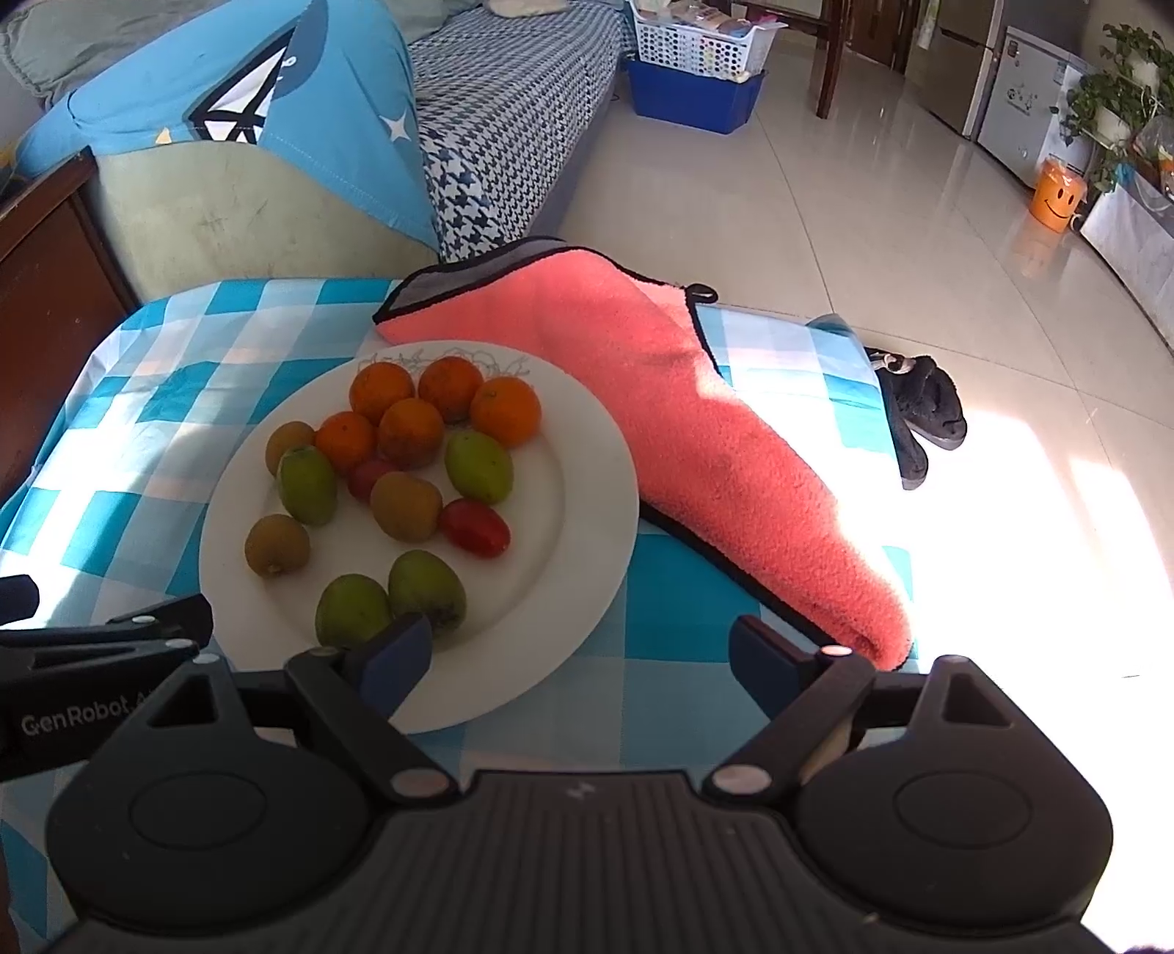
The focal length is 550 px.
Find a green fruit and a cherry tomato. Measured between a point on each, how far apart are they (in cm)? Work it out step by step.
Green fruit: at (478, 465), depth: about 21.9 cm
Cherry tomato: at (470, 525), depth: about 20.9 cm
Offset across the image: about 2.4 cm
Depth offset = 21.9 - 20.9 = 1.0 cm
Straight-line distance = sqrt(offset across the image^2 + depth offset^2) = sqrt(2.4^2 + 1.0^2) = 2.6 cm
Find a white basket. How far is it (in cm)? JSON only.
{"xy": [666, 44], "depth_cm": 116.2}
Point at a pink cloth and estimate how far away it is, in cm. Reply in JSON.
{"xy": [711, 465], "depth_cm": 21.9}
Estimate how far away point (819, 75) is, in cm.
192.7
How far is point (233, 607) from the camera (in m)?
0.20
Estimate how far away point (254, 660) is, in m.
0.18
